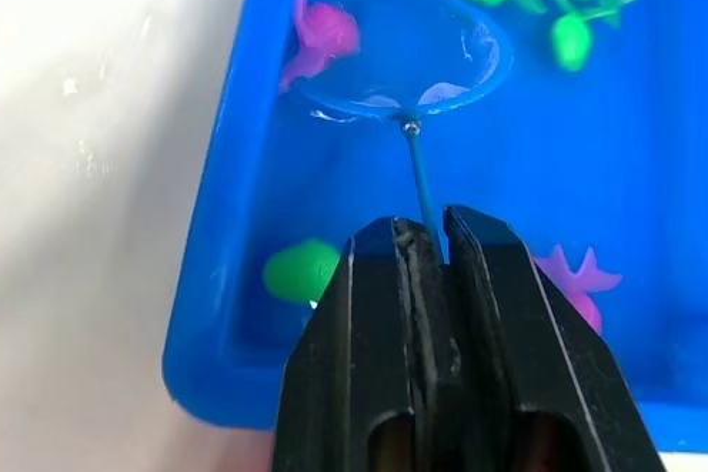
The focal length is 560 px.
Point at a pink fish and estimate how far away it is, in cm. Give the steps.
Location: (327, 30)
Edges: (299, 39), (358, 49)
Apparent size = sqrt((358 - 299)**2 + (49 - 39)**2) = 60 px
Physical size ~ 2.2 cm
Distance from the camera = focal length * physical size / apparent size = 560 * 2.2 / 60 = 20.5 cm
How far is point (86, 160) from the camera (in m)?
0.172
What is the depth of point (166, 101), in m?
0.184
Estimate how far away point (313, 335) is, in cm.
6.4
